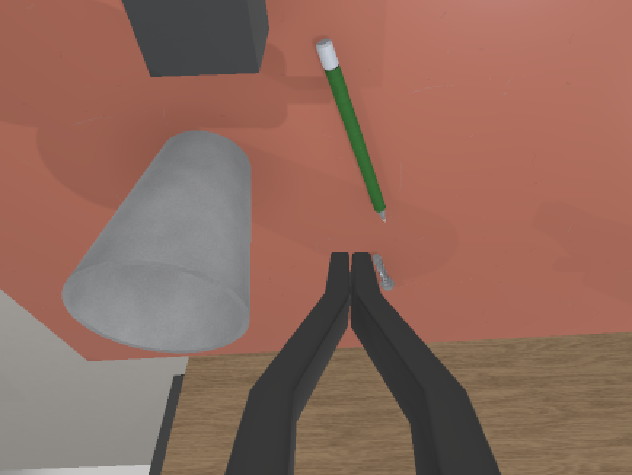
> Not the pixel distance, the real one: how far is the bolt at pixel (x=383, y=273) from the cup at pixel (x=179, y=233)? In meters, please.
Approximately 0.181 m.
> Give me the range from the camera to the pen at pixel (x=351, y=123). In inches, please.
Approximately 8.0 in.
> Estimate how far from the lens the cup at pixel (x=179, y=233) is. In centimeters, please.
Approximately 16.0 cm.
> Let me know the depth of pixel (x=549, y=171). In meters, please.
Approximately 0.235 m.
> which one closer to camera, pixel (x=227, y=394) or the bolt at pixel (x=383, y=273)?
The bolt at pixel (x=383, y=273).
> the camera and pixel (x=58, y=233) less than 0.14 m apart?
No.
